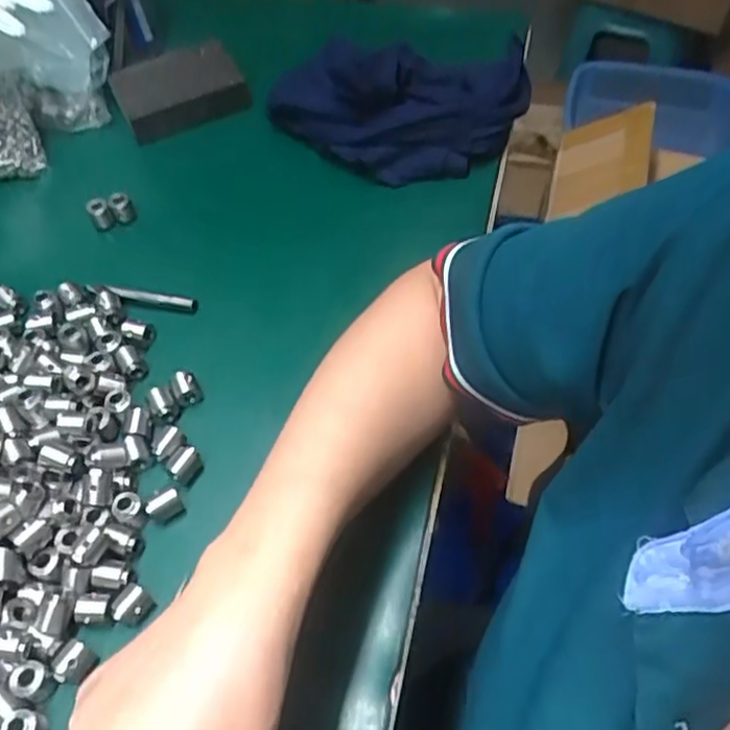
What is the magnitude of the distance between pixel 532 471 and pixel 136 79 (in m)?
0.47

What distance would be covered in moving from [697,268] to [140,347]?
34.3 centimetres

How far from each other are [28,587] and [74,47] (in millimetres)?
404

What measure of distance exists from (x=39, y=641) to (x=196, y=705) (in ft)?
0.46

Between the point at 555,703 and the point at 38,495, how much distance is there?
0.27 meters

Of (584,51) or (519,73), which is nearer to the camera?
(519,73)

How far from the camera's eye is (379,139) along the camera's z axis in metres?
0.53

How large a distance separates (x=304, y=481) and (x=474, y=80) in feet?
1.14

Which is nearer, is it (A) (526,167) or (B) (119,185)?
(B) (119,185)

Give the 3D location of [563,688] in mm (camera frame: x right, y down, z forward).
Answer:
(71, 115, 253)

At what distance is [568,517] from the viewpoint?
27.9cm

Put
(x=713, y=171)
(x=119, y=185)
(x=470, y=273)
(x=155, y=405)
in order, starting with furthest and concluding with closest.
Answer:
(x=119, y=185)
(x=155, y=405)
(x=470, y=273)
(x=713, y=171)

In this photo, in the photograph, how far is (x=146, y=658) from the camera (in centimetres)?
26.5

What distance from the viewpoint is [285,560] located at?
0.28 meters

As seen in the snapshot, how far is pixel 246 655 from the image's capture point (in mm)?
260

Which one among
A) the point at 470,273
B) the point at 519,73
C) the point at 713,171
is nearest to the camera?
the point at 713,171

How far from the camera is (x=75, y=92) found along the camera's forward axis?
23.25 inches

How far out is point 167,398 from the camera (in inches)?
16.63

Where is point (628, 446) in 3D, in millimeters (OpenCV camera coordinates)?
(93, 29, 251)

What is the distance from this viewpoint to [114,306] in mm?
472

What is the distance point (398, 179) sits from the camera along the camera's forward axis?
1.765 feet

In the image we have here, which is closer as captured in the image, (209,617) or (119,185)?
(209,617)

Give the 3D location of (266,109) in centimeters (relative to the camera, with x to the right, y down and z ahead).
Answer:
(-7.9, -20.5, 57.2)
